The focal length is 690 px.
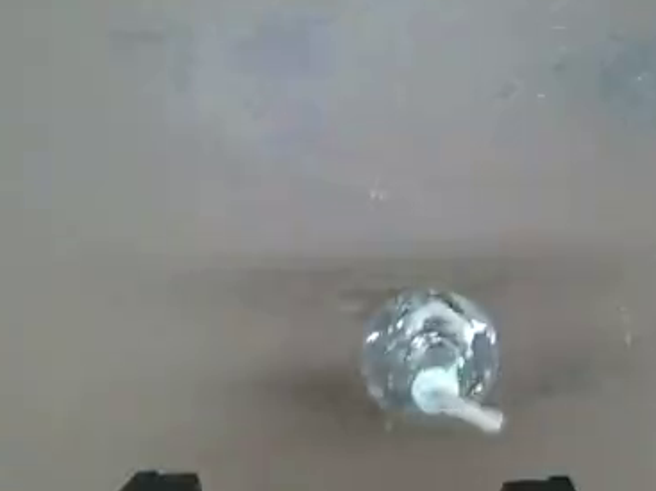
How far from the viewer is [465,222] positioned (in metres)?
0.408

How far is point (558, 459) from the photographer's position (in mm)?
423

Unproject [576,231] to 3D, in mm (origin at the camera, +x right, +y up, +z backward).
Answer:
(149, 9, -404)

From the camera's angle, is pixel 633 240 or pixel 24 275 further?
pixel 24 275

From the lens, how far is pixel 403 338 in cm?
40.8

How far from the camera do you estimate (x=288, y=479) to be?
17.16 inches

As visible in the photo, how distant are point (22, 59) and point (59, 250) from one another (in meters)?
0.110

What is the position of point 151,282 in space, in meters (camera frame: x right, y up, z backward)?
(-0.104, -0.023, -0.425)

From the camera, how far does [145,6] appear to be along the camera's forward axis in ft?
1.330

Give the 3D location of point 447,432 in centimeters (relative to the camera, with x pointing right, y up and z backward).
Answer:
(7.5, -11.8, -42.5)

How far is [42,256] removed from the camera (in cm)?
42.8

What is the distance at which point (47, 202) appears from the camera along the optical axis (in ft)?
1.388

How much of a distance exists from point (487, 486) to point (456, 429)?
0.144 feet

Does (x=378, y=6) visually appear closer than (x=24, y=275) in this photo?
Yes

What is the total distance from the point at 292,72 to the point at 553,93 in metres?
0.152

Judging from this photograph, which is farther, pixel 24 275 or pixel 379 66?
pixel 24 275

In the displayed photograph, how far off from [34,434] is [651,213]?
40.2 cm

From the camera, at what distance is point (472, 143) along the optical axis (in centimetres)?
40.2

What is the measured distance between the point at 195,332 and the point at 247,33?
7.04 inches

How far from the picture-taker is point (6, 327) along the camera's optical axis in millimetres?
435

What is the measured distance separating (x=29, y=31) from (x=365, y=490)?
337 mm
